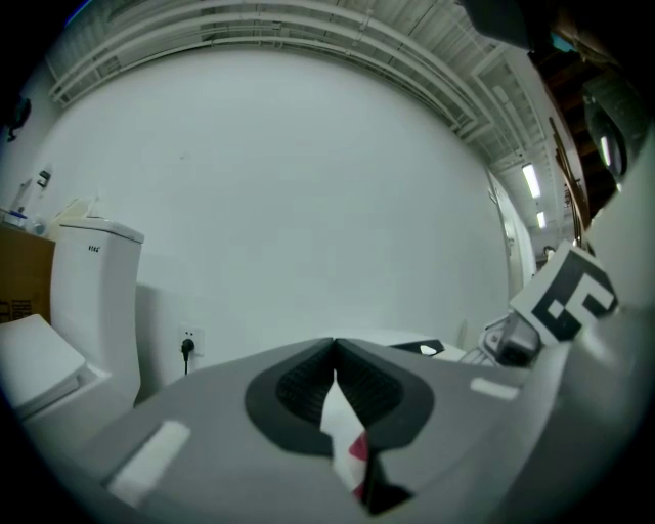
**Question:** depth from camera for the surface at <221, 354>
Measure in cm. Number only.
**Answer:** 35.9

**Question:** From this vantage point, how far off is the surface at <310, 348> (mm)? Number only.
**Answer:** 90

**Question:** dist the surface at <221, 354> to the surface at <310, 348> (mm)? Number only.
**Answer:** 466

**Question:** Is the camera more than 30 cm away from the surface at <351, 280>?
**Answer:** yes

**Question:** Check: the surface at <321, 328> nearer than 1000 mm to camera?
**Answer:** yes

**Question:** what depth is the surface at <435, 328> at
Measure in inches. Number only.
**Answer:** 24.5

